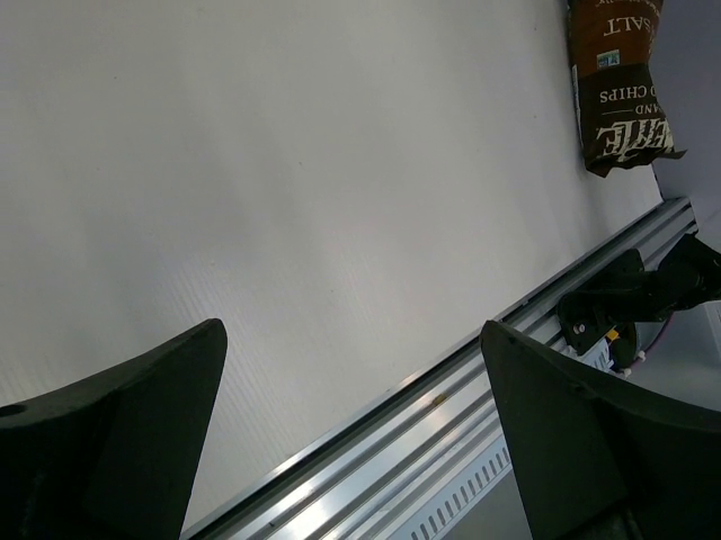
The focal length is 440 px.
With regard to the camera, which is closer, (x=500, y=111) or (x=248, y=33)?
(x=248, y=33)

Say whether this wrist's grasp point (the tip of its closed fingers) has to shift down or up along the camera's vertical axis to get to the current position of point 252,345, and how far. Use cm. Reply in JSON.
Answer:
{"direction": "down", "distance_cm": 3.5}

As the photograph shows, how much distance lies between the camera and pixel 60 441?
6.6 cm

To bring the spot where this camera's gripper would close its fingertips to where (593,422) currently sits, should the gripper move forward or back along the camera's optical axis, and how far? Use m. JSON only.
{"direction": "back", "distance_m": 0.068}

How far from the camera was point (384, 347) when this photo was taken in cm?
39.4

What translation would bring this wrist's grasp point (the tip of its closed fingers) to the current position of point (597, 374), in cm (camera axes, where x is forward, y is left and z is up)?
(-5.2, -5.4, -0.3)

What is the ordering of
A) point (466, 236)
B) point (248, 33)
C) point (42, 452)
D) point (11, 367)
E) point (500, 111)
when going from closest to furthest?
point (42, 452), point (11, 367), point (248, 33), point (466, 236), point (500, 111)

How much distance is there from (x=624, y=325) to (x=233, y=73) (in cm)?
55.5

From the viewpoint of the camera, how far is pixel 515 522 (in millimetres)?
454

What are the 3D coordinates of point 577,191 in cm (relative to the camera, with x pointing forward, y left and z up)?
(56.6, -27.9, 10.7)

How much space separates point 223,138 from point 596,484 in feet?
1.089

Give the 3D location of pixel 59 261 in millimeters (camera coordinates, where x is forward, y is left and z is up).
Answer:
(277, 193, 8)

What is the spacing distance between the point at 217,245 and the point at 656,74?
731 mm

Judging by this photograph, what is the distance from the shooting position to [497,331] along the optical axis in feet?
0.452

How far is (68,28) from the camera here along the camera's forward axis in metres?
0.293

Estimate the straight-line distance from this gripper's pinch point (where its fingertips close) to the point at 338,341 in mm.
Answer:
226

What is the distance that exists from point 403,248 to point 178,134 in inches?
8.39

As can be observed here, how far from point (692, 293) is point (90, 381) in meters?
0.538

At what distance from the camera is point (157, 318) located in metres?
0.303

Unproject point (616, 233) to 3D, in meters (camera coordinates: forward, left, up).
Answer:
(0.609, -0.356, 0.057)

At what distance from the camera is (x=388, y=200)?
0.412 metres

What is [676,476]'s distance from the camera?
61 millimetres

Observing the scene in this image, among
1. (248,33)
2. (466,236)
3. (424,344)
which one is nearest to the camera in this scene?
(248,33)

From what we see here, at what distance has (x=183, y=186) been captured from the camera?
32.0 centimetres

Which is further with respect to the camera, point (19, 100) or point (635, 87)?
point (635, 87)

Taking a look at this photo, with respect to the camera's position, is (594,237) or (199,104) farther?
(594,237)

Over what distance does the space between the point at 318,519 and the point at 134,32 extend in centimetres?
39.4
